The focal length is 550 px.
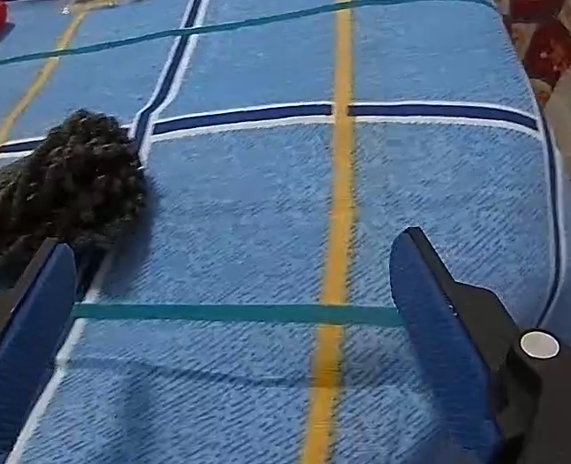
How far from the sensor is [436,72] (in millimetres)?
194

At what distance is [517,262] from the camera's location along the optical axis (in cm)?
15.1

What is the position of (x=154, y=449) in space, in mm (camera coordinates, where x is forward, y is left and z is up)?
(125, 30, -55)

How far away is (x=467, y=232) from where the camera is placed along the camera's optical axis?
0.505 ft

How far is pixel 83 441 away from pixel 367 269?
8.8 centimetres

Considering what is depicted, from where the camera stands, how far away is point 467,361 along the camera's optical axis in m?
0.08

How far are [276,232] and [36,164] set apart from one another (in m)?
0.08

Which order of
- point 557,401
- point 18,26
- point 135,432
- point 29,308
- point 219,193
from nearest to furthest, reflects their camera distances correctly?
point 557,401 → point 29,308 → point 135,432 → point 219,193 → point 18,26

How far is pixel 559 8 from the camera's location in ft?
2.04

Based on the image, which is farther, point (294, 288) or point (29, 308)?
point (294, 288)

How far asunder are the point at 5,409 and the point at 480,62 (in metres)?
0.19

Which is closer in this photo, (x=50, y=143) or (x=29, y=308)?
(x=29, y=308)

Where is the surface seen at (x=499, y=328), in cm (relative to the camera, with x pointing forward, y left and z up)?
(8.6, -3.5, -1.7)

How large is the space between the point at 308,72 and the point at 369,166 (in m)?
0.06

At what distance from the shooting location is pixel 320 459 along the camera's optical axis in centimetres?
11.8

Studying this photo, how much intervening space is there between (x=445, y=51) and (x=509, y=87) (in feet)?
0.10

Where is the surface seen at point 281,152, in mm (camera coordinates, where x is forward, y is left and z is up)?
(185, 1, 27)

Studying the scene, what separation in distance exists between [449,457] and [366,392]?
0.03 m

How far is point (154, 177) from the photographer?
0.19 metres

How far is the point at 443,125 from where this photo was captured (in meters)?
0.18

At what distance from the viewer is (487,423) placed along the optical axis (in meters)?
0.07

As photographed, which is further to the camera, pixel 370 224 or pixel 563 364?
pixel 370 224

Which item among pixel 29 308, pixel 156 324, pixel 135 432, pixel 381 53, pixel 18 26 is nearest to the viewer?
pixel 29 308
